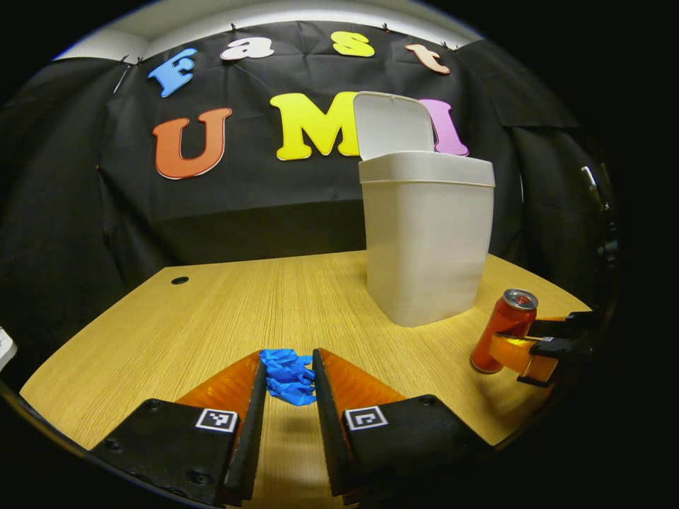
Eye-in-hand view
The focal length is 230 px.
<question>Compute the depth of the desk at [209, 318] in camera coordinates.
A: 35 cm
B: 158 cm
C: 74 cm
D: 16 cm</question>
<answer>A</answer>
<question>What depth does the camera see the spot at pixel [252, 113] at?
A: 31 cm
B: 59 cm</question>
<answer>B</answer>
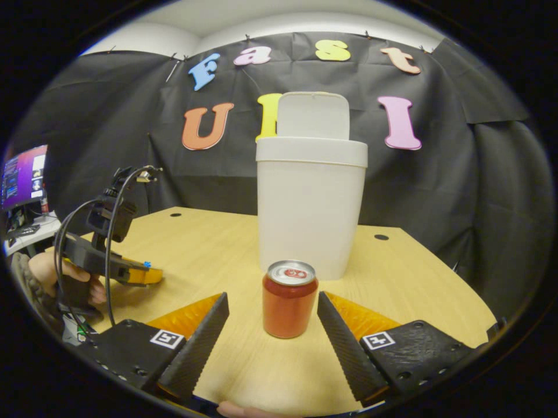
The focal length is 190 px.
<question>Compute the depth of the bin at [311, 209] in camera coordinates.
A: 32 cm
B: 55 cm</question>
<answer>A</answer>
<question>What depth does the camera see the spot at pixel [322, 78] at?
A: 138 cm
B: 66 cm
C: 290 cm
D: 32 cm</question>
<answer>B</answer>
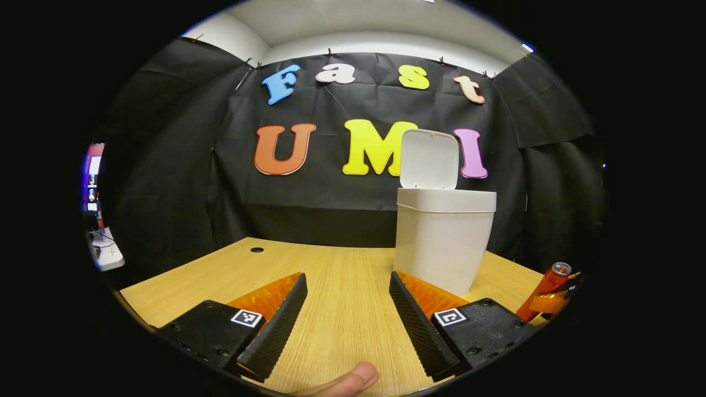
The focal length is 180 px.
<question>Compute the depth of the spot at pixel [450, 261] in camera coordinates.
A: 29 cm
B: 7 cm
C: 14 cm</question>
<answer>A</answer>
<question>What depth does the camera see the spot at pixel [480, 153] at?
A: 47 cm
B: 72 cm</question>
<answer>B</answer>
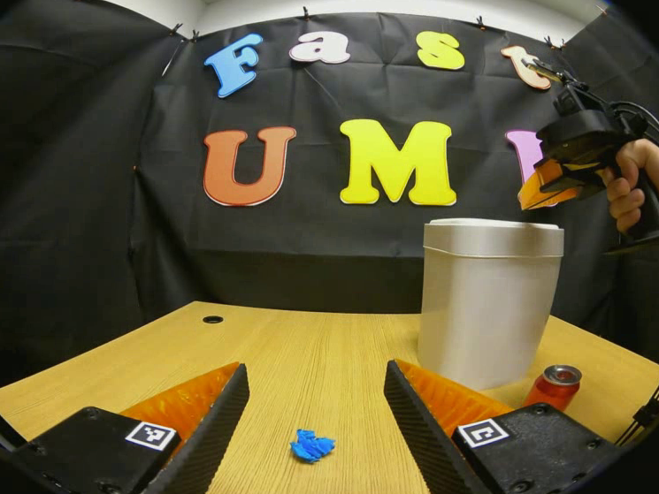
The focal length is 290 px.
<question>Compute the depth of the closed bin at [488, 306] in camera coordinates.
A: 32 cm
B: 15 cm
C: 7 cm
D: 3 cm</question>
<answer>A</answer>
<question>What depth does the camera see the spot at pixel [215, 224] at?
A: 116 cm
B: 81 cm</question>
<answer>B</answer>
